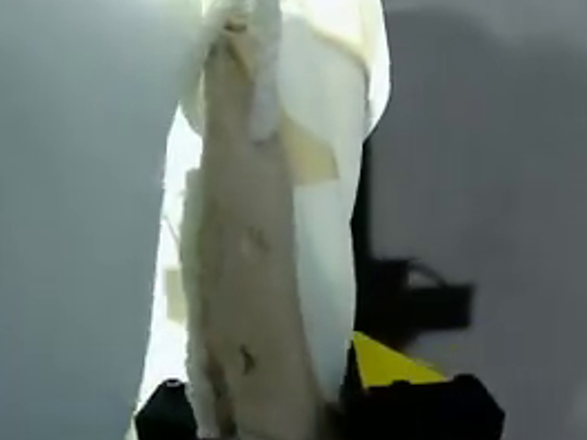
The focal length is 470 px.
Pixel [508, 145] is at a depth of 6 inches.
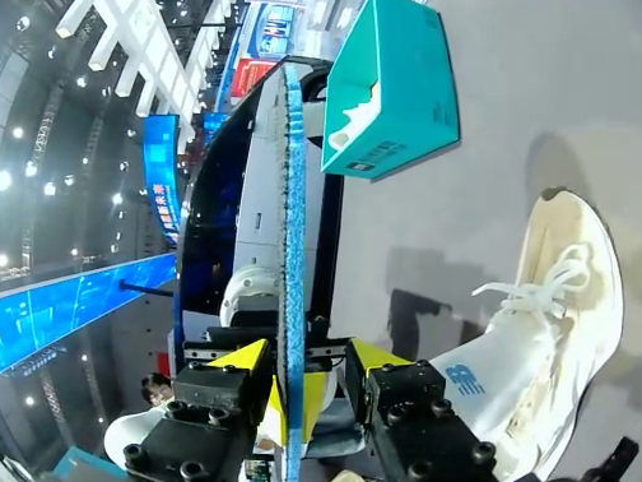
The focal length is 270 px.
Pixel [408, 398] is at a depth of 3 inches.
